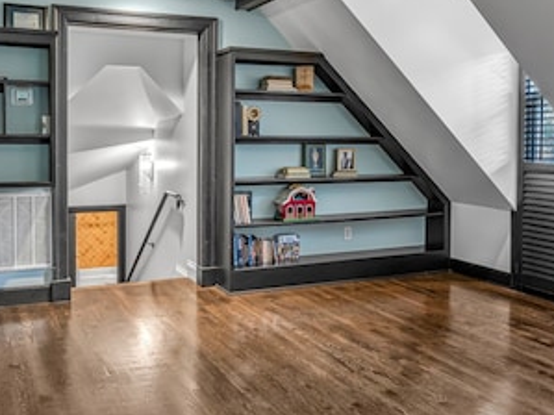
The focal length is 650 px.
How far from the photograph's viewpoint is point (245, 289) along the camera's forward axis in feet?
17.1

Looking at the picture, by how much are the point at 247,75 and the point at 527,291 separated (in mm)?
2793

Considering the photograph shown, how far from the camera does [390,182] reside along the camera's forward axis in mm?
6097

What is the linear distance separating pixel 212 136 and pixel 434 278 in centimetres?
229

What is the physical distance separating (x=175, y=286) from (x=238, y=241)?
0.65m

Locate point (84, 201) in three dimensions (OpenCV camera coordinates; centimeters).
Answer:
(-265, -9, 879)

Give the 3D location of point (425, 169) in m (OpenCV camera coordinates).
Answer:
(1.31, -0.35, 5.94)

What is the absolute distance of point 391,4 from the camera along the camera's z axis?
4437 mm

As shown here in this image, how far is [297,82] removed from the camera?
541cm

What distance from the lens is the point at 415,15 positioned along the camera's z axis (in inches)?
179

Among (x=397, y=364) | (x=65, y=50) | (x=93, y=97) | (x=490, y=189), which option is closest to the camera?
(x=397, y=364)

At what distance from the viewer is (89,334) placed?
407cm

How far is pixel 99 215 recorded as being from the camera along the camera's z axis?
8898mm

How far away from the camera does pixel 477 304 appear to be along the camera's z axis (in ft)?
16.4

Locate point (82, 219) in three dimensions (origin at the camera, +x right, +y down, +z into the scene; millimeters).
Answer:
(-2680, 159, 8831)

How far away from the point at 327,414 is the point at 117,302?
2.24 meters

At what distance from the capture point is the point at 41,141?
4657mm

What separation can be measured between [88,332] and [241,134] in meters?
2.00

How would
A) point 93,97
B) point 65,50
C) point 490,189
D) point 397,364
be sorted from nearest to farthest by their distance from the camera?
point 397,364 → point 65,50 → point 490,189 → point 93,97

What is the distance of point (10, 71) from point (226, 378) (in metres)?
2.74

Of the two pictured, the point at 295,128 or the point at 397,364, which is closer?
the point at 397,364

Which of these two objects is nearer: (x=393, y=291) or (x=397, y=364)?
(x=397, y=364)

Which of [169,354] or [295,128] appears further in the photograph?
[295,128]
